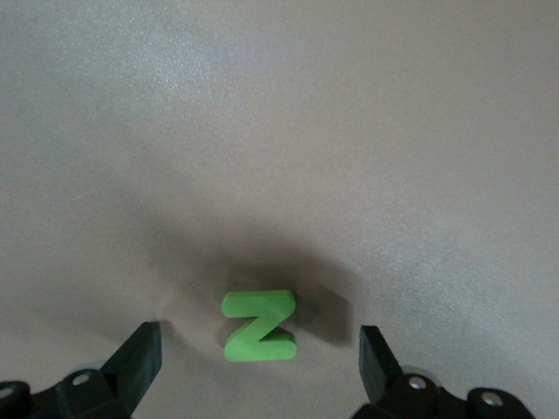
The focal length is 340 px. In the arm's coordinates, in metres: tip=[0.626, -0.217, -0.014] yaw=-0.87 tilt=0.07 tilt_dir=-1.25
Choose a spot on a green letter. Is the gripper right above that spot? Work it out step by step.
Green letter: pixel (255, 342)
Where the gripper would land: (261, 341)
Gap right in the image: about -0.003 m
Gap up in the image: about 0.008 m
Image right, in the arm's axes = (cos(yaw), sin(yaw)) = (cos(-0.87), sin(-0.87)) = (0.645, -0.764)
Image up, in the arm's axes = (-sin(yaw), cos(yaw)) = (0.764, 0.645)
Move = gap right * image right + gap up * image up = -0.003 * (0.645, -0.764) + 0.008 * (0.764, 0.645) = (0.004, 0.007) m
Goal = tip + move = (0.626, -0.217) + (0.004, 0.007) = (0.630, -0.210) m
Distance to move = sqrt(0.004^2 + 0.007^2) = 0.008 m
Lined up (within 0.02 m)? 0.008 < 0.02, so yes
